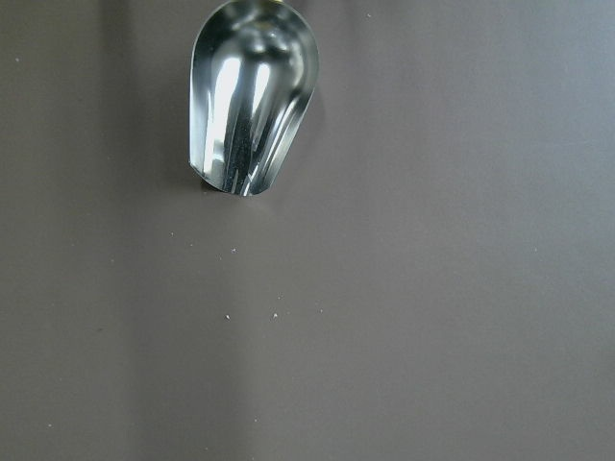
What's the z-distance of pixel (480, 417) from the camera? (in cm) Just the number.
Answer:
36.1
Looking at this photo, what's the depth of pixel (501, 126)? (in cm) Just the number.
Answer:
36.9
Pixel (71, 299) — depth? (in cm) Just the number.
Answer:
36.7
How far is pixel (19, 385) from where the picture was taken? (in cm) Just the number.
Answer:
36.5
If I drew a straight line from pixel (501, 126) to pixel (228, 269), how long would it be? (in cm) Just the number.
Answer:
25.5
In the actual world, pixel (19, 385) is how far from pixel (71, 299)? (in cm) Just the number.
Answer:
8.3
